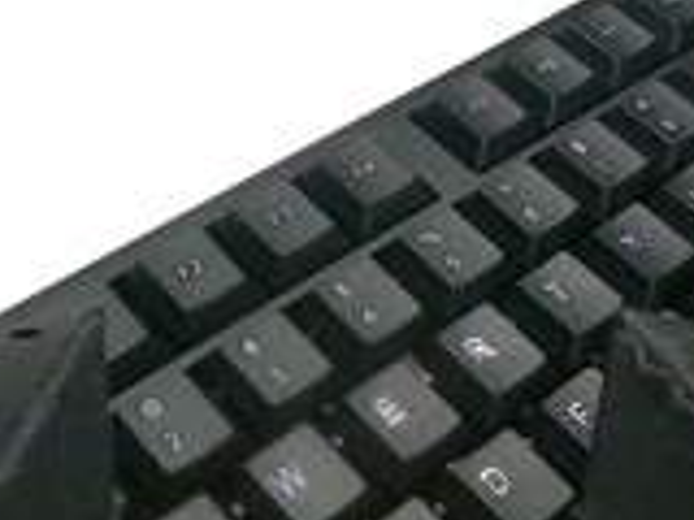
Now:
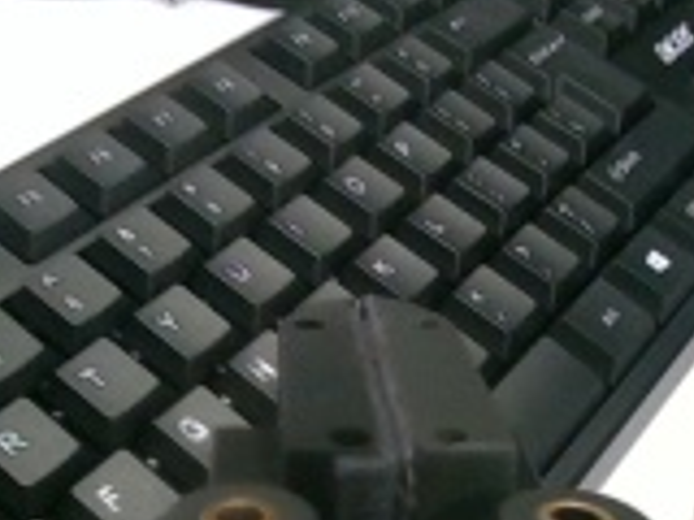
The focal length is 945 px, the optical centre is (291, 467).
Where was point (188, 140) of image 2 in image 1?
[636, 54]
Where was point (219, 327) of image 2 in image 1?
[683, 249]
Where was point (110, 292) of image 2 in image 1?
[567, 205]
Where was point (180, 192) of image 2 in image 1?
[630, 107]
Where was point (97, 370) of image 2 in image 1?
[559, 284]
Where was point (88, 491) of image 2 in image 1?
[559, 407]
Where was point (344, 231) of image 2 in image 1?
out of view
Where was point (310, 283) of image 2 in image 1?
out of view
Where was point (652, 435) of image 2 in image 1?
out of view
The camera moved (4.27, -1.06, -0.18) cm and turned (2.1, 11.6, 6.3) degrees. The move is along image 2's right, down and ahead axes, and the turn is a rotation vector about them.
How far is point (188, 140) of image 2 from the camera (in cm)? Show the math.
Match in image 1: (636, 54)
Lens distortion: small
Corrected for the turn = (636, 54) rotated by (-2.1, -11.6, -6.3) degrees = (387, 89)
Disparity in x = 387 - 188 = 199 px
Pixels from centre = 387 - 291 = 96 px
Depth = (focal length * move right - pixels from centre * move ahead) / disparity = (945 * 4.27 - 96 * (-0.18)) / 199 = (4035.15 - (-17.28)) / 199 = 4052.43 / 199 = 20.4 cm
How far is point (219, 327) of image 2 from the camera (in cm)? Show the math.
Match in image 1: (683, 249)
Lens distortion: small
Corrected for the turn = (683, 249) rotated by (-2.1, -11.6, -6.3) degrees = (449, 268)
Disparity in x = 449 - 219 = 230 px
Pixels from centre = 449 - 291 = 158 px
Depth = (focal length * move right - pixels from centre * move ahead) / disparity = (945 * 4.27 - 158 * (-0.18)) / 230 = (4035.15 - (-28.44)) / 230 = 4063.59 / 230 = 17.7 cm
